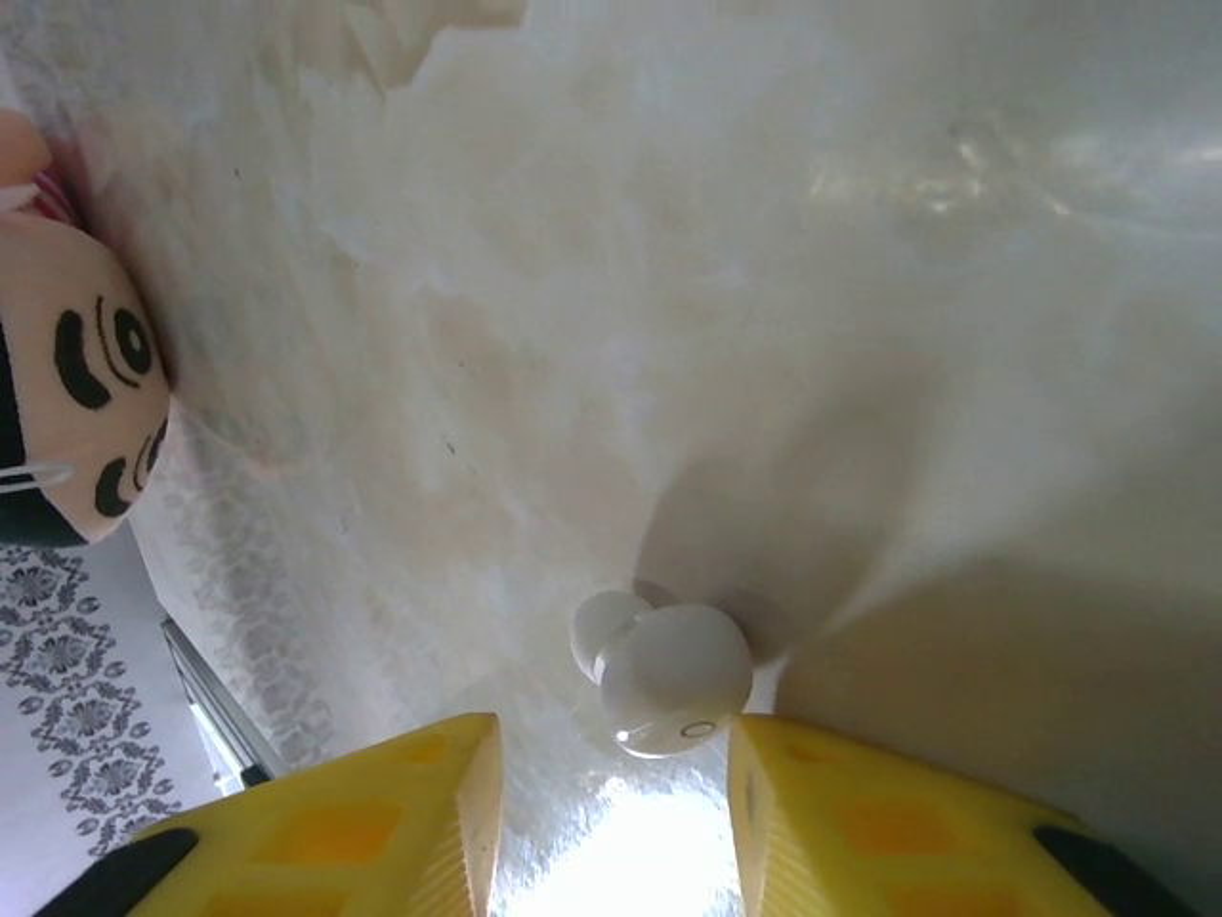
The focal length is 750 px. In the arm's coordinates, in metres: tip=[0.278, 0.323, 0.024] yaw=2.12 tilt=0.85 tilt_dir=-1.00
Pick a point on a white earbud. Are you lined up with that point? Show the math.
White earbud: pixel (673, 679)
Going straight down, the gripper lands at: (616, 750)
Error right in the image ≈ 0.006 m
Error up in the image ≈ 0.014 m
Image right, in the arm's axes = (cos(yaw), sin(yaw)) = (cos(2.12), sin(2.12)) = (-0.522, 0.853)
Image up, in the arm's axes = (-sin(yaw), cos(yaw)) = (-0.853, -0.522)
Move = error right * image right + error up * image up = 0.006 * (-0.522, 0.853) + 0.014 * (-0.853, -0.522) = (-0.015, -0.002) m
New position = tip + move = (0.278, 0.323) + (-0.015, -0.002) = (0.263, 0.321) m
Distance to move = sqrt((-0.015)^2 + (-0.002)^2) = 0.015 m
Lined up (within 0.02 m)? 0.015 < 0.02, so yes
